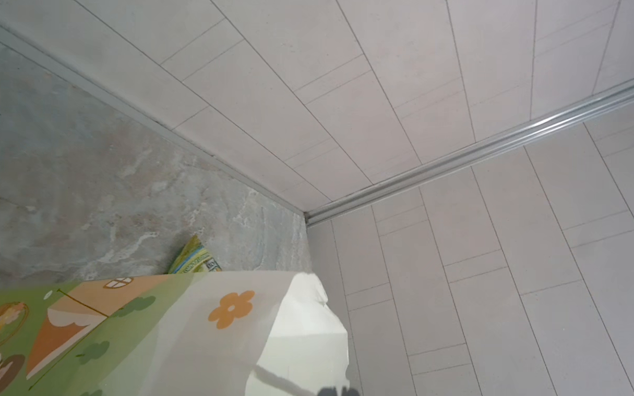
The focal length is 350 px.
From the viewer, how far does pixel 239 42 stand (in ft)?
1.60

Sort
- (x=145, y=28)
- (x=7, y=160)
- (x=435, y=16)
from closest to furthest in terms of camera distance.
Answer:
(x=7, y=160) < (x=145, y=28) < (x=435, y=16)

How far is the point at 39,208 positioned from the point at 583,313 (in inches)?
34.39

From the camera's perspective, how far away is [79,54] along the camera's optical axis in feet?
1.54

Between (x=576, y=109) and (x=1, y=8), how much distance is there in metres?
0.98

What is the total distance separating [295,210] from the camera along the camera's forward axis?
0.90 m

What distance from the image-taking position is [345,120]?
0.66 meters

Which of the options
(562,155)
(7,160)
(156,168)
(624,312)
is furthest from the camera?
(562,155)

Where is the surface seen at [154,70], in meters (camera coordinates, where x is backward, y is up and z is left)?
(-0.504, 0.167, 0.225)

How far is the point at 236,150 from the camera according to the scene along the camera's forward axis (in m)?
0.68

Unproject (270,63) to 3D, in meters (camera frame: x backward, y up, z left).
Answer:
(-0.525, 0.186, 0.069)

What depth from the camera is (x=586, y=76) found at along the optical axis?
67.7 cm

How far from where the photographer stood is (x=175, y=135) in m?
0.59

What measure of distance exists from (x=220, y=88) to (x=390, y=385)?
0.67 m

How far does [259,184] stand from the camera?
77.6 centimetres

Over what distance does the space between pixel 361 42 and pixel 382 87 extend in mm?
104

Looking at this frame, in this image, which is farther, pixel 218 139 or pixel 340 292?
pixel 340 292

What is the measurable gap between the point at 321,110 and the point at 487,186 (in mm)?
443

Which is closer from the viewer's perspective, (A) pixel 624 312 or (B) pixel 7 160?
(B) pixel 7 160

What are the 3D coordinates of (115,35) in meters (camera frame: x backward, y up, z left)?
(-0.453, 0.190, 0.249)

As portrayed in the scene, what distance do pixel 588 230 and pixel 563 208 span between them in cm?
6.1

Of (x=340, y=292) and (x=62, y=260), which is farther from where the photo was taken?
(x=340, y=292)

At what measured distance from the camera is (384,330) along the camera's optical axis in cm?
80.9
